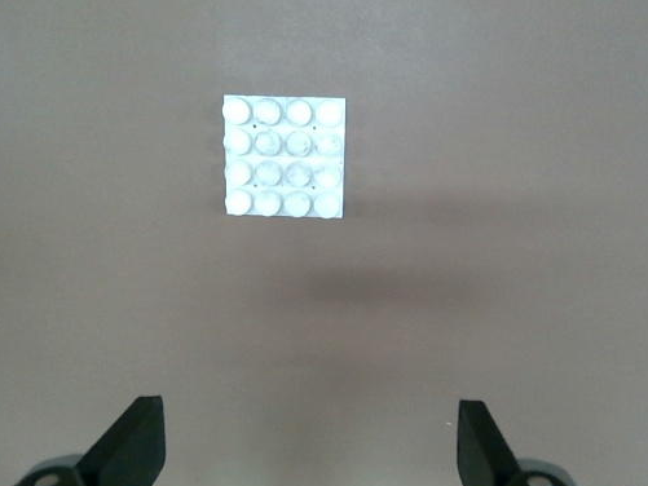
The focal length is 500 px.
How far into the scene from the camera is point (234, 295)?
58.9cm

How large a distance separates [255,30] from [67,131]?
23.5 cm

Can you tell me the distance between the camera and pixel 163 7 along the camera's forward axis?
1.685ft

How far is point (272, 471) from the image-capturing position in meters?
0.65

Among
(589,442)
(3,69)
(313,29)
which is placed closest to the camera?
(313,29)

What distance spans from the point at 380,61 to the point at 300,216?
0.19 metres

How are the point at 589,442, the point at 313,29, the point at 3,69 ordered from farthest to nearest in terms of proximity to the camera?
the point at 589,442 > the point at 3,69 > the point at 313,29

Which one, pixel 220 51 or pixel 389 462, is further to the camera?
pixel 389 462

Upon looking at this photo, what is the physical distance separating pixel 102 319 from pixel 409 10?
0.49 metres

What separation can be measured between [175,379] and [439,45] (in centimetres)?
49.0

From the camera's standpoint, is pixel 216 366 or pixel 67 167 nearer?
pixel 67 167

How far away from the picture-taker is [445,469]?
2.055 ft

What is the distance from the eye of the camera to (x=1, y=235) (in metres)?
0.59

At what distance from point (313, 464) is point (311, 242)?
29.0cm

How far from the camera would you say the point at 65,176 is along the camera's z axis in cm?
56.9

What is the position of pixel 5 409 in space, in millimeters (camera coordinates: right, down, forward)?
(-401, 210, 653)

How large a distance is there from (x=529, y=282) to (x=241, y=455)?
0.41 meters

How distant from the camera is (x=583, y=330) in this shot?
0.56m

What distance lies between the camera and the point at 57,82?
54.2cm

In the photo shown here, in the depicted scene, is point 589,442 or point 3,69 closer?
point 3,69

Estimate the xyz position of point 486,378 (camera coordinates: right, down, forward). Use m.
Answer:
(0.194, 0.161, 0.590)

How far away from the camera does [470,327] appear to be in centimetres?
57.6

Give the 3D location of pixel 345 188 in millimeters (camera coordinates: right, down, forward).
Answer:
(25, -60, 547)
